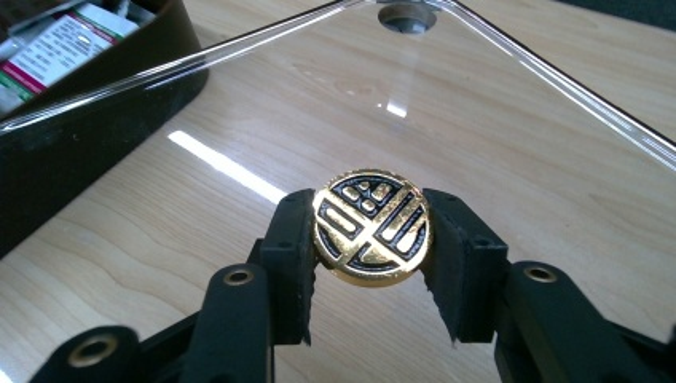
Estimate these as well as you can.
Of the point at (391,198) and the point at (27,246), which is a longer way from the camera?
a: the point at (391,198)
b: the point at (27,246)
b

Could you estimate how far the point at (188,198) is from the camera?
a: 21.0 cm
b: 47.2 cm
c: 31.5 cm
a

Identify the one closer to the camera: the point at (327,339) or the point at (289,264).
a: the point at (327,339)
b: the point at (289,264)
b

Not the pixel distance, the real one: how far is the point at (16,131) from the point at (27,246)?
a: 12.5 cm
b: 7.0 cm
b

